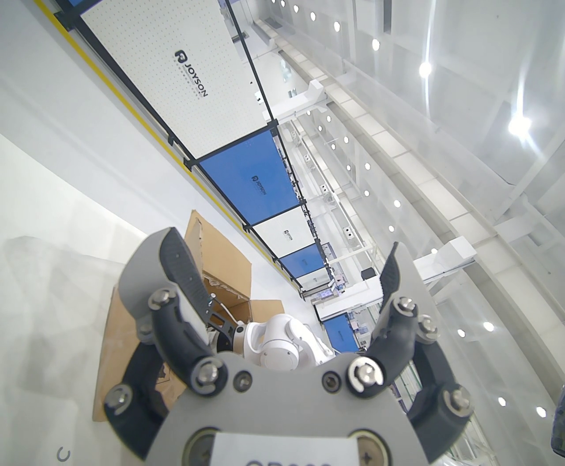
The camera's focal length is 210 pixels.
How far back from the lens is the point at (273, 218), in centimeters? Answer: 379.8 centimeters.
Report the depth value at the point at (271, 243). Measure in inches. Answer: 173.6 inches.
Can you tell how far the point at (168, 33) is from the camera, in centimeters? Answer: 159.2 centimeters.
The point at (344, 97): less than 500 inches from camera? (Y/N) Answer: Y.
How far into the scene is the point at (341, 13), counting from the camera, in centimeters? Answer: 577.4 centimeters.
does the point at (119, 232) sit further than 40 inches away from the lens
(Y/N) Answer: N.
